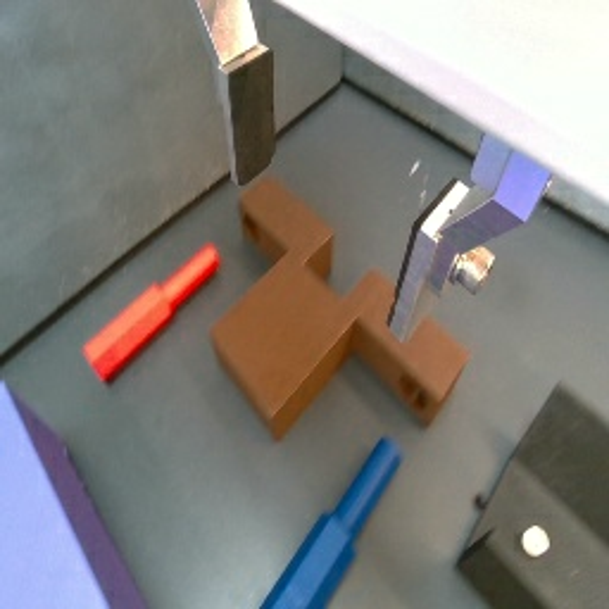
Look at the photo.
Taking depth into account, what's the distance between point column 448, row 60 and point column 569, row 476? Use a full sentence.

The direct distance between point column 448, row 60 and point column 569, row 476 works out to 20.0 centimetres.

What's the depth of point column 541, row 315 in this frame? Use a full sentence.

The z-distance from the camera to point column 541, row 315 is 26.0 centimetres.

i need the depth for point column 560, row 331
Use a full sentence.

Point column 560, row 331 has a depth from the camera of 25.4 centimetres.

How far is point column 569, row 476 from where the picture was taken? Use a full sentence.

The estimated depth of point column 569, row 476 from the camera is 19.4 centimetres.

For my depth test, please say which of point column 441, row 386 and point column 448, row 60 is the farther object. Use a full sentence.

Comparing point column 441, row 386 with point column 448, row 60, the object at greater depth is point column 441, row 386.

